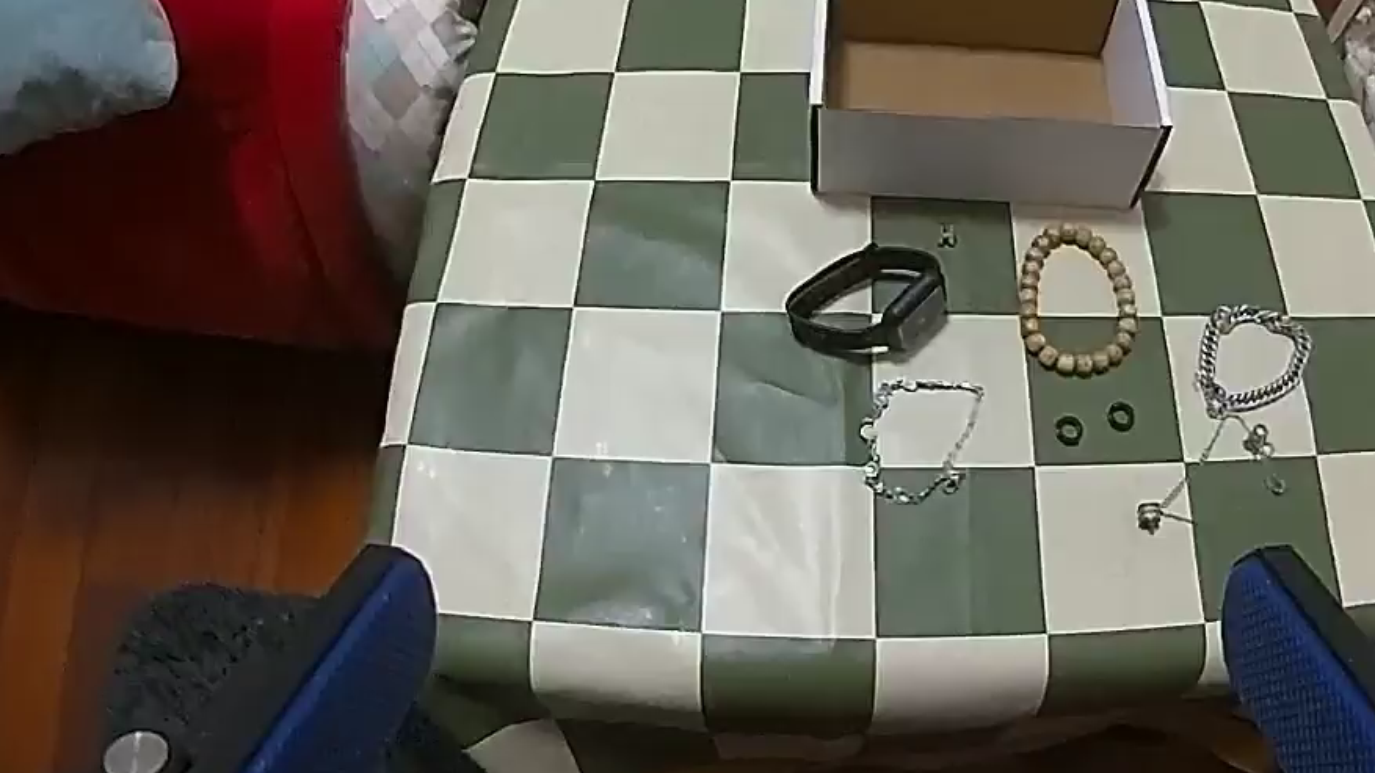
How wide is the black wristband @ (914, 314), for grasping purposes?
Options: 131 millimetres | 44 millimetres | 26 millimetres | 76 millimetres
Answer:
76 millimetres
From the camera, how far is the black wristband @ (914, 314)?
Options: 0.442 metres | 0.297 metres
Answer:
0.442 metres
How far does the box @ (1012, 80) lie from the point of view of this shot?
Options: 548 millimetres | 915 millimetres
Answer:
548 millimetres
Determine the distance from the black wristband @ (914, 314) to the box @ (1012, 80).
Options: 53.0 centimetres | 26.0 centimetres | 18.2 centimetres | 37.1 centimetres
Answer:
18.2 centimetres
